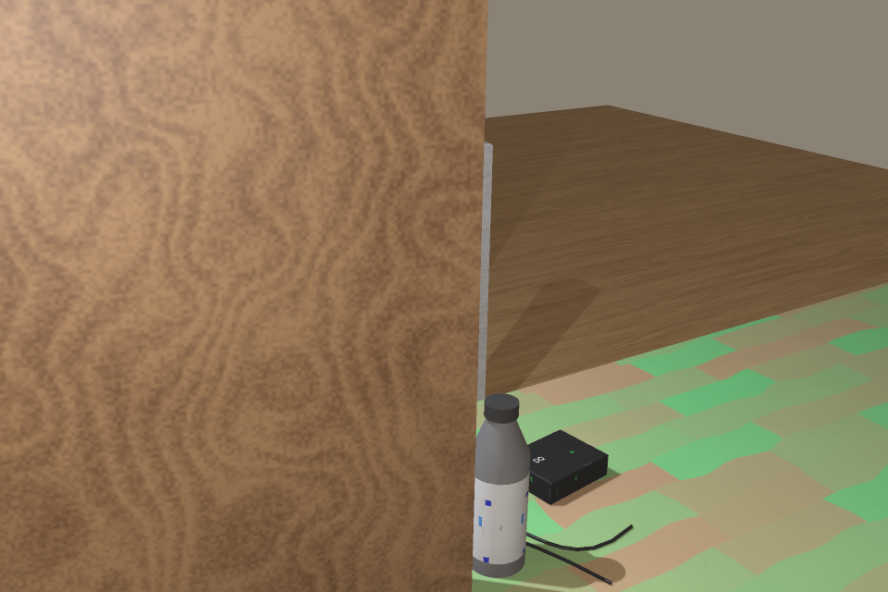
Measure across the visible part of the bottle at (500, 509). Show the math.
Real span ≈ 16.9 cm
Edges: (499, 577), (504, 394)
Span in the image = √((504 - 499)² + (577 - 394)²) = 183 px
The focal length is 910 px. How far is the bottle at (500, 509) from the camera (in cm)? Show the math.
Depth = focal length · real span / span in the image = 910 · 16.9 / 183 = 84.0 cm
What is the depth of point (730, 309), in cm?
303.1
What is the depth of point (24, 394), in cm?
37.3
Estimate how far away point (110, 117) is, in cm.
34.7
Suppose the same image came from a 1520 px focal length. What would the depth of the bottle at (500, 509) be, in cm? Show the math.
Depth = focal length · real span / span in the image = 1520 · 16.9 / 183 = 140.4 cm
